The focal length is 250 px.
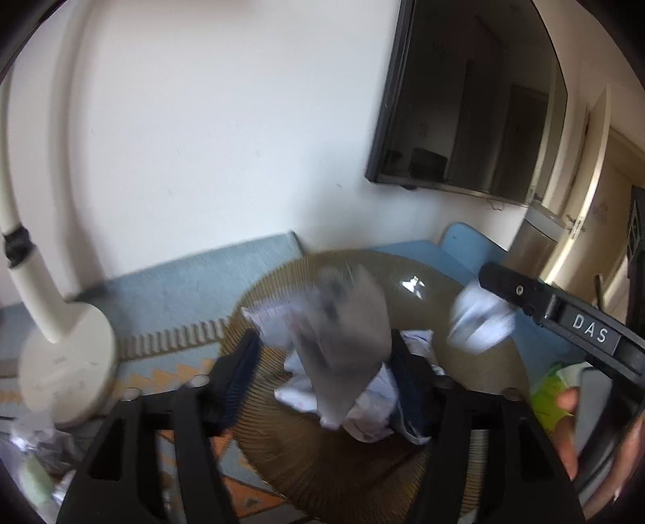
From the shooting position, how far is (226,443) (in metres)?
0.149

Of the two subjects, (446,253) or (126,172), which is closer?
(126,172)

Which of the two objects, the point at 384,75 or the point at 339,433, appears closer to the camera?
the point at 339,433

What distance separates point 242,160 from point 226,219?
0.072 m

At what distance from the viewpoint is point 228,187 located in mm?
251

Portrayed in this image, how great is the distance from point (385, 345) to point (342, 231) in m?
0.286

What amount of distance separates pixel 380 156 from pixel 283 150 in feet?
0.382

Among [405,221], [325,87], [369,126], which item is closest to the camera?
[325,87]

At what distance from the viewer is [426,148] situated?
21.4cm

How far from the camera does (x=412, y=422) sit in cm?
6.7

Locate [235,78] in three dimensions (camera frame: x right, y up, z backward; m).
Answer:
(-0.083, 0.188, -0.180)

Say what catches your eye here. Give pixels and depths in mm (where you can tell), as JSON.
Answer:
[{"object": "round tan ribbed glass bowl", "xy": [323, 476]}, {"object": "black wall-mounted TV", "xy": [472, 101], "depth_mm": 201}]

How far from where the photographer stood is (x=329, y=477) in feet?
0.456

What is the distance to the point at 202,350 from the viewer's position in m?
0.213

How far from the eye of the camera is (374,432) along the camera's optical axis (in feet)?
0.552

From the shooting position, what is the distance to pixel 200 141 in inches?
8.03

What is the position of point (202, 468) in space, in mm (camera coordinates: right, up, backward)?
(-27, -45, -38)

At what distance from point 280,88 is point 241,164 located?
0.310 ft
